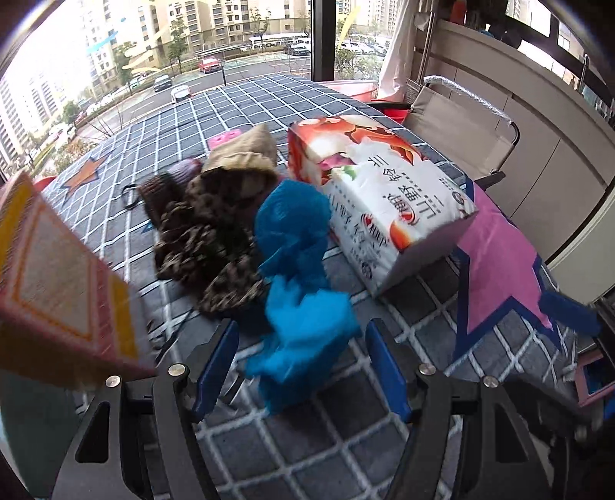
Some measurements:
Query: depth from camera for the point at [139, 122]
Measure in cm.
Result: 38.5 cm
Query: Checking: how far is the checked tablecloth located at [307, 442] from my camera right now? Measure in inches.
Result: 4.5 in
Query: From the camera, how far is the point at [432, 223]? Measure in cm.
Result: 12.3 cm
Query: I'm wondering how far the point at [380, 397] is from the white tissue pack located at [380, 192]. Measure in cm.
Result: 13.0 cm
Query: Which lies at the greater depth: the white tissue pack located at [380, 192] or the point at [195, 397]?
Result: The white tissue pack located at [380, 192]
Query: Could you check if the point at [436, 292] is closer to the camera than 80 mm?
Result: No
